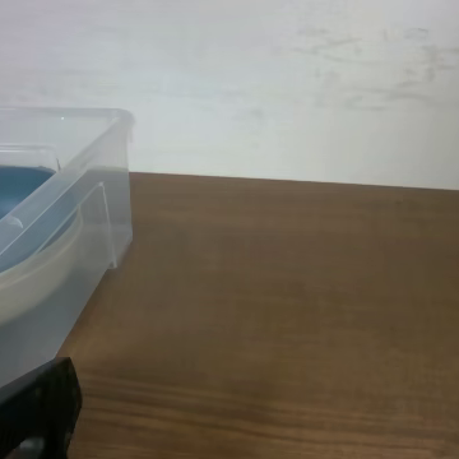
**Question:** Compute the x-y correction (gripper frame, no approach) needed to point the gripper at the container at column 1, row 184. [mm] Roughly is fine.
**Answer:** Move the gripper 281 mm to the left and 61 mm down.

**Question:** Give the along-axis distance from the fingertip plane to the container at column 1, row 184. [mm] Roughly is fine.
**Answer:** 323 mm or so.

